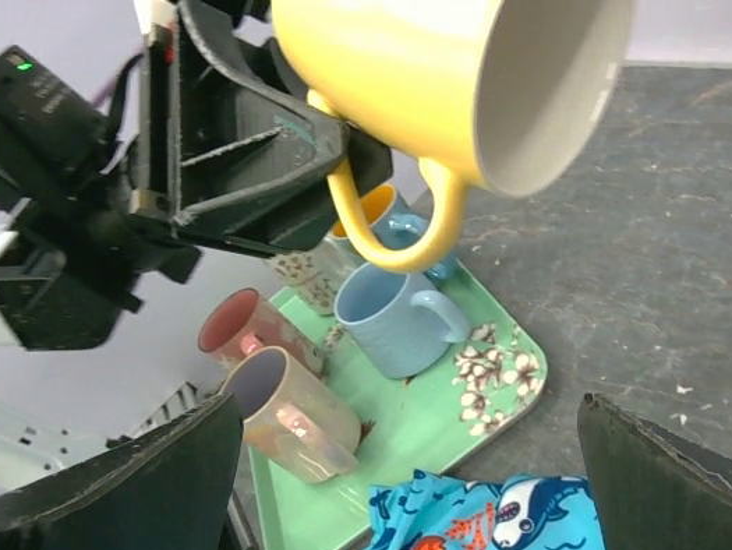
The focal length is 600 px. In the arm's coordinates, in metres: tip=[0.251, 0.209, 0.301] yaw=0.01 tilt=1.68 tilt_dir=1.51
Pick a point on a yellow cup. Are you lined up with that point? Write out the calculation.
Yellow cup: pixel (471, 83)
Spot straight below the gripper: below the picture
Offset right in the picture: about 0.044 m
Offset up in the picture: about 0.057 m
Picture right, in the arm's axes = (cos(yaw), sin(yaw)) = (cos(0.01), sin(0.01)) = (1.000, 0.010)
Picture up, in the arm's axes = (-sin(yaw), cos(yaw)) = (-0.010, 1.000)
Move = offset right * picture right + offset up * picture up = 0.044 * (1.000, 0.010) + 0.057 * (-0.010, 1.000) = (0.043, 0.057) m
Goal = tip + move = (0.251, 0.209) + (0.043, 0.057) = (0.294, 0.266) m
Distance to move = sqrt(0.043^2 + 0.057^2) = 0.071 m
Lined up (within 0.02 m)? 0.071 >= 0.02, so no
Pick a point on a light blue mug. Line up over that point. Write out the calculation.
Light blue mug: pixel (398, 314)
Spot straight below the gripper: below the picture
Offset right in the picture: about -0.140 m
Offset up in the picture: about 0.320 m
Picture right, in the arm's axes = (cos(yaw), sin(yaw)) = (cos(0.01), sin(0.01)) = (1.000, 0.010)
Picture up, in the arm's axes = (-sin(yaw), cos(yaw)) = (-0.010, 1.000)
Move = offset right * picture right + offset up * picture up = -0.140 * (1.000, 0.010) + 0.320 * (-0.010, 1.000) = (-0.143, 0.319) m
Goal = tip + move = (0.251, 0.209) + (-0.143, 0.319) = (0.108, 0.528) m
Distance to move = sqrt((-0.143)^2 + 0.319^2) = 0.350 m
Lined up already (within 0.02 m)? 0.350 >= 0.02, so no
